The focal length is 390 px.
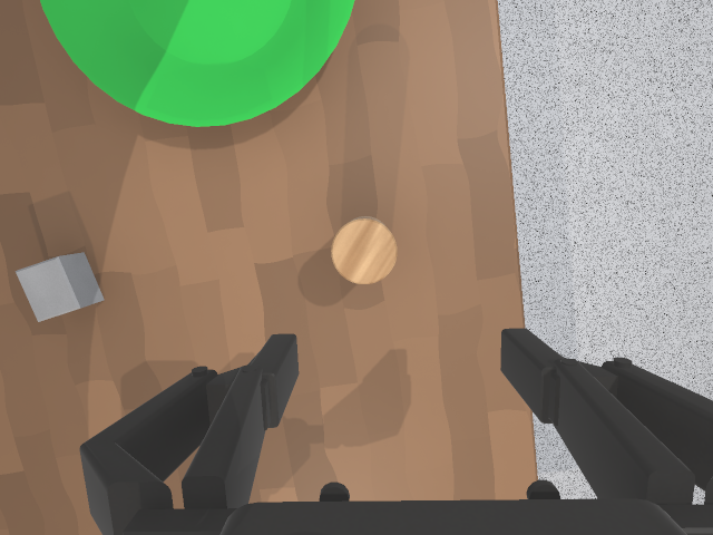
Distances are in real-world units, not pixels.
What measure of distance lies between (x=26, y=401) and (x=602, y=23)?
3.346 feet

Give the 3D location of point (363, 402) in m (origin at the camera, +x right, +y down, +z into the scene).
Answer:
(0.005, 0.086, 0.250)

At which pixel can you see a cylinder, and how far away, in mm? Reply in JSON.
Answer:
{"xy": [363, 251], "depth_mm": 180}

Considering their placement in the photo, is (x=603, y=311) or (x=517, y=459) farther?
(x=603, y=311)

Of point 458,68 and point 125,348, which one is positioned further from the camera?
point 125,348

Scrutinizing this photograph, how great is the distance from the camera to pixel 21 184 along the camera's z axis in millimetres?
237

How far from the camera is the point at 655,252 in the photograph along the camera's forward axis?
2.697ft

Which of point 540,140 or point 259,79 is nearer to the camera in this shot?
point 259,79

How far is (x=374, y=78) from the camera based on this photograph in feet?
0.72

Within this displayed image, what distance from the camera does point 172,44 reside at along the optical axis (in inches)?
8.58

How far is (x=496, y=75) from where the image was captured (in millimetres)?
219

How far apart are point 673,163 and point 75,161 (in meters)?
0.99

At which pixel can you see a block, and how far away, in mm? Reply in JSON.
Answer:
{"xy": [59, 285], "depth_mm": 222}

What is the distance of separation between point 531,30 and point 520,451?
810 mm

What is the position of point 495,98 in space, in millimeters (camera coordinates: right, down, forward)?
(78, -94, 220)

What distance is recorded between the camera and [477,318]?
24.0 centimetres

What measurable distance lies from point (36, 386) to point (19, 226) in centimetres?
10.3

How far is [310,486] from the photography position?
26.0 centimetres

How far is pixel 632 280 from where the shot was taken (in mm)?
832
